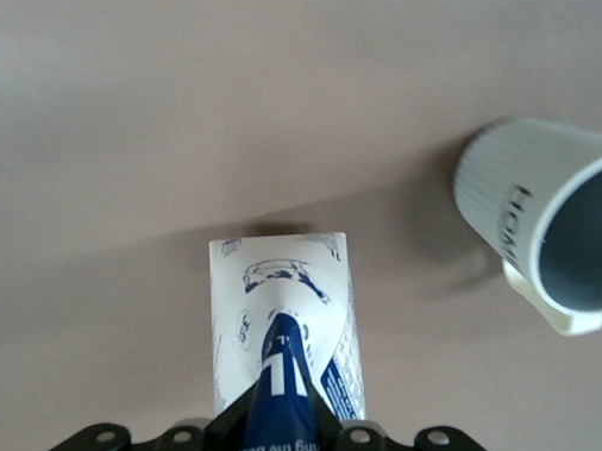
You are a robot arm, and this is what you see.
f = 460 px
1. Estimate the true distance between the spot at pixel column 189, row 212 and the spot at pixel column 7, row 155.
approx. 103 mm
2. Let me know the depth of the spot at pixel column 189, row 212.
approx. 280 mm
3. In the actual world, the spot at pixel column 411, row 124 is how far from the spot at pixel column 372, row 386?
approx. 195 mm
4. How far is the spot at pixel column 259, row 202 from me, looking through this camera?
approx. 281 mm
5. Checking: how far is the spot at pixel column 271, row 361 from my camera right now?
approx. 144 mm
6. which of the spot at pixel column 227, row 68 and the spot at pixel column 372, row 386 does the camera see from farther away
the spot at pixel column 372, row 386
7. Could you work out the distance between the spot at pixel column 259, row 202 and the spot at pixel column 271, row 361?
approx. 149 mm
